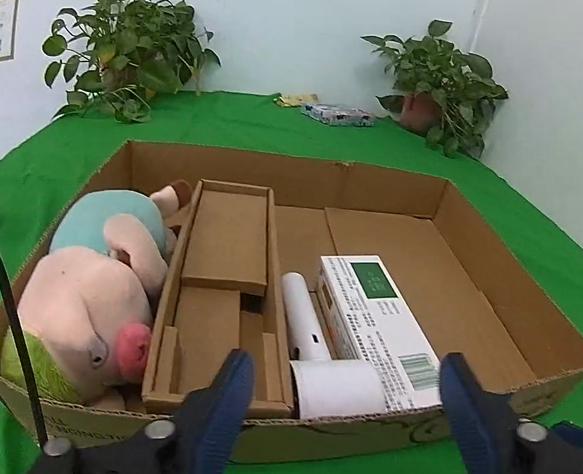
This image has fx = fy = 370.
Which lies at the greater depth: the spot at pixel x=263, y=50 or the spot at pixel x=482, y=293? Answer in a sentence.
As for the spot at pixel x=263, y=50 and the spot at pixel x=482, y=293, the farther away is the spot at pixel x=263, y=50.
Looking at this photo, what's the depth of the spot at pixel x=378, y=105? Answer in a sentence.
The picture puts the spot at pixel x=378, y=105 at a depth of 120.8 centimetres.
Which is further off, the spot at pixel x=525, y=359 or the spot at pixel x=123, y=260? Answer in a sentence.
Seen from the camera, of the spot at pixel x=525, y=359 and the spot at pixel x=123, y=260 the further one is the spot at pixel x=525, y=359.
